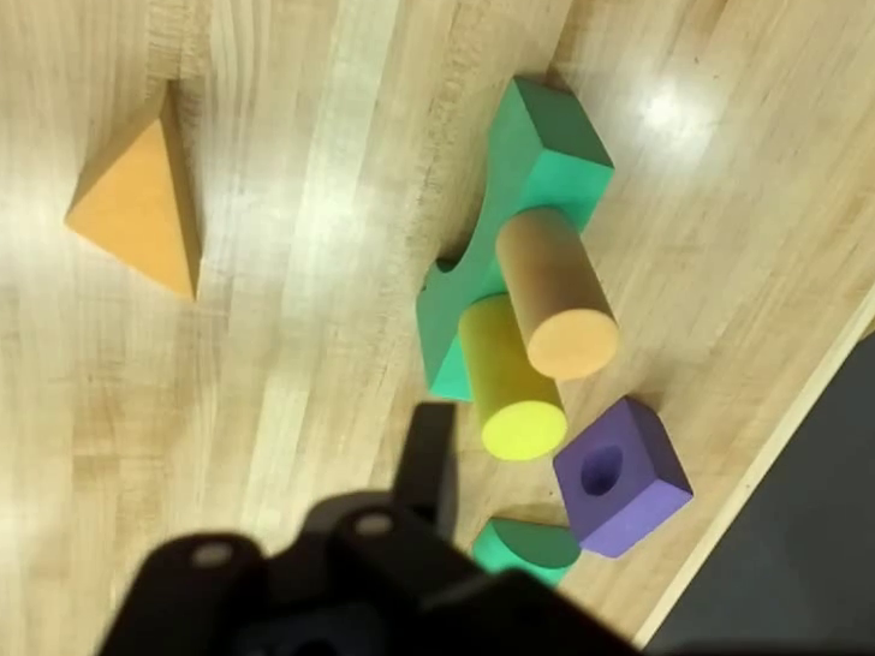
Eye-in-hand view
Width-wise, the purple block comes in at 8.8 cm.
